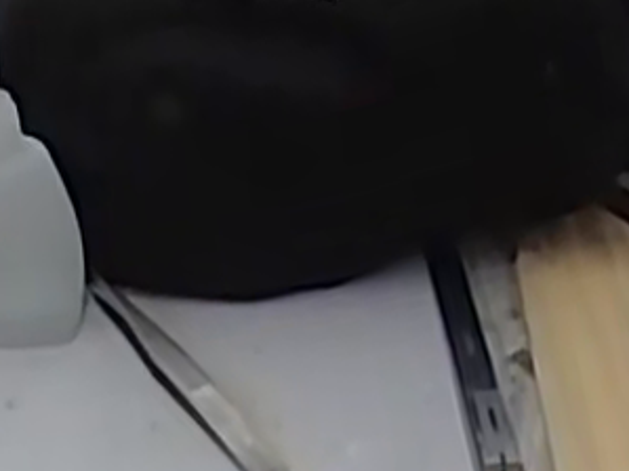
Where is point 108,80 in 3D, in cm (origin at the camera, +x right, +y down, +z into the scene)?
(-6.3, -4.7, 44.4)

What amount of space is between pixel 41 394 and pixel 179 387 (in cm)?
4.1

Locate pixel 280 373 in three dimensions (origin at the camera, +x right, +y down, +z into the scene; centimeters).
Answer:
(-1.0, 4.0, 43.8)

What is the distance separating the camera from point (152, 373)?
43.5 centimetres

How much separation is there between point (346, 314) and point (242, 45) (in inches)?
3.60

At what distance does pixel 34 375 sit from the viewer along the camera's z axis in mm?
440

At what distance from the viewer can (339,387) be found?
433 millimetres

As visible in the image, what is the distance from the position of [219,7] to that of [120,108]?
6.3cm

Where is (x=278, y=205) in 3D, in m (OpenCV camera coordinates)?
(-0.012, -0.010, 0.496)

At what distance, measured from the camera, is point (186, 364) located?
434mm

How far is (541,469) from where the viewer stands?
403mm

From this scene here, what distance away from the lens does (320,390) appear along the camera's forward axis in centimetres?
43.1

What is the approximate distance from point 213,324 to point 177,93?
7.3 centimetres

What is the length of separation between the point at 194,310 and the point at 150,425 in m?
0.056

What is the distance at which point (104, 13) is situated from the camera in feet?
1.585

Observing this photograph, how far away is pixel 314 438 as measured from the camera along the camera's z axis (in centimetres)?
41.4

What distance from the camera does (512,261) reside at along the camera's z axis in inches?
18.99
